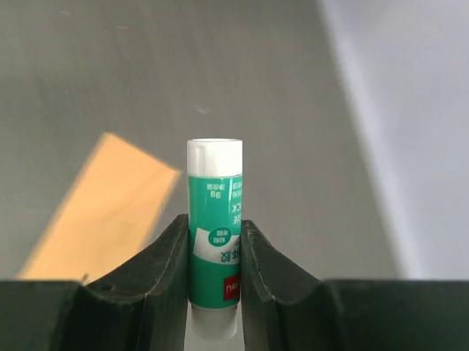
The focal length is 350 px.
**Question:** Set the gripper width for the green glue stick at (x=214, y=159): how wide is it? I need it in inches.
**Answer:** Roughly 0.7 inches

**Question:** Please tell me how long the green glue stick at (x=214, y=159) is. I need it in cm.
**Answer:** Roughly 7.3 centimetres

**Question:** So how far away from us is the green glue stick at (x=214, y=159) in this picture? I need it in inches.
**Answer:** Roughly 4.4 inches

